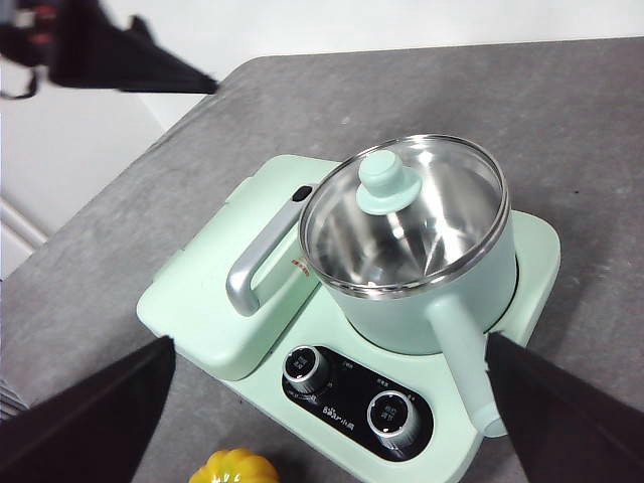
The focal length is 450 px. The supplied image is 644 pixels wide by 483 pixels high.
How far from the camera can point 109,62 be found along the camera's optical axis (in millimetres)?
289

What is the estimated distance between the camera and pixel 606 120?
20.76 inches

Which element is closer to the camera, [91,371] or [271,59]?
[91,371]

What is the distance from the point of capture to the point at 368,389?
0.349 m

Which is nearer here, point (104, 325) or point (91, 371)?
point (91, 371)

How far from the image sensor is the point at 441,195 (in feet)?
1.126

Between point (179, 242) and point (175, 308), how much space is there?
0.255 meters

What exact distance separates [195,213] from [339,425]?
0.473 metres

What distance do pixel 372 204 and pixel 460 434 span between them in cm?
16.7

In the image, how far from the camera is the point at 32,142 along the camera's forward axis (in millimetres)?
1302

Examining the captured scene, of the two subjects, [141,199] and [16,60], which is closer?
[16,60]

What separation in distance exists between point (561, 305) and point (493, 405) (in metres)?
0.196

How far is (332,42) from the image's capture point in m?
0.931

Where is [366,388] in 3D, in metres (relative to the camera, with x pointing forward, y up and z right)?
(0.350, -0.115, 0.028)

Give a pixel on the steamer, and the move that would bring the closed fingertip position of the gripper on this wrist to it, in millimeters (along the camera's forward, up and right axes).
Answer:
(423,313), offset (184, -20, 62)

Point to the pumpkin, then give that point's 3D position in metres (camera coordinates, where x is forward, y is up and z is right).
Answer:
(233, 468), at (0.361, -0.181, -0.076)

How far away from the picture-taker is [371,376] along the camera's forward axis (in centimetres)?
35.5

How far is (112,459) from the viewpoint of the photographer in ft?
0.309

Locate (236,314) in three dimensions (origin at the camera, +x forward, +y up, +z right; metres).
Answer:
(0.408, -0.067, -0.084)
